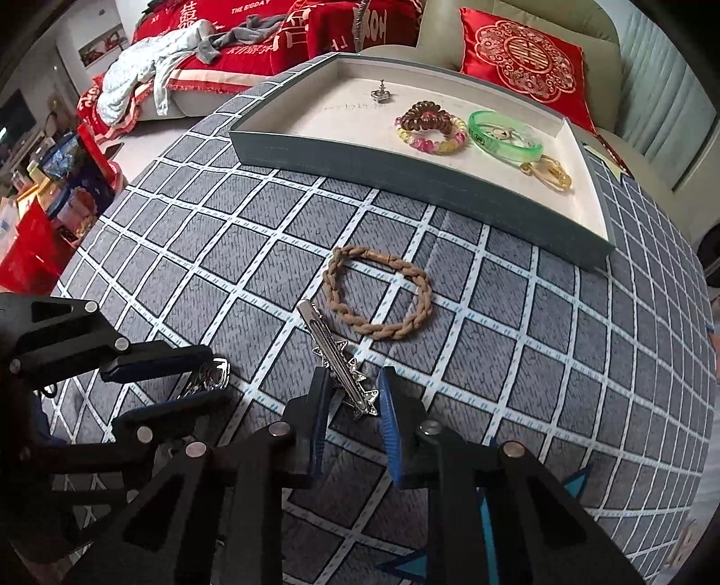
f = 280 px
What's the camera's distance to pixel (406, 442)? Use cm.
7.6cm

Depth reading at pixel (268, 83)? Use cm.
26.1cm

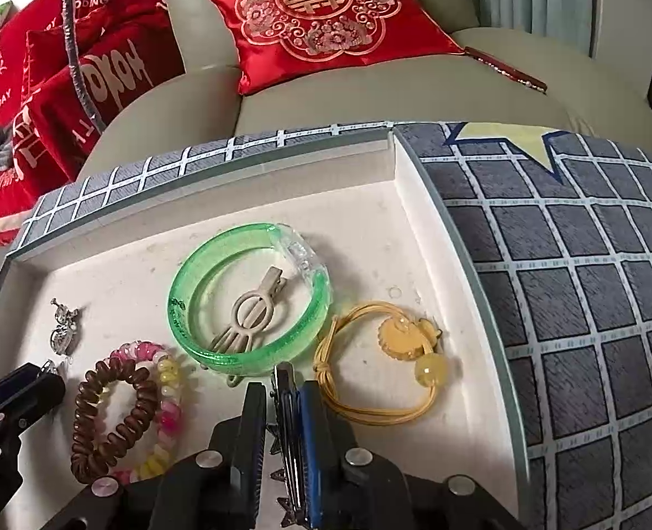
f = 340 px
What's the camera's distance to pixel (243, 169)? Use cm.
17.4cm

Depth reading at pixel (156, 209)? Use cm.
18.2cm

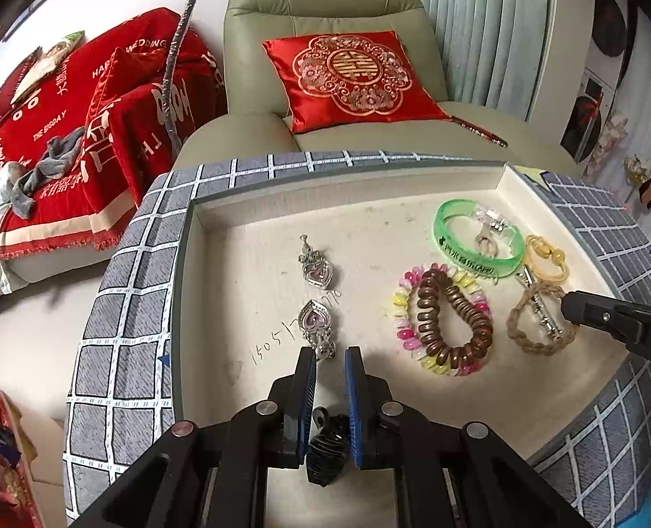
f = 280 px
What's the camera's distance to pixel (278, 407)? Use cm.
7.4cm

Depth reading at pixel (456, 217)? Use cm.
20.9cm

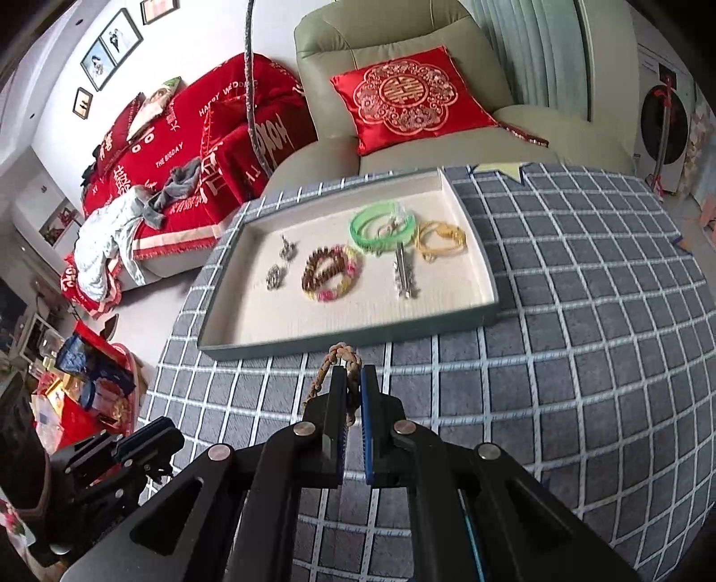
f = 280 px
What's the camera's distance to pixel (324, 94)? Use cm.
78.8cm

Depth reading at pixel (383, 541)? Use cm.
14.1cm

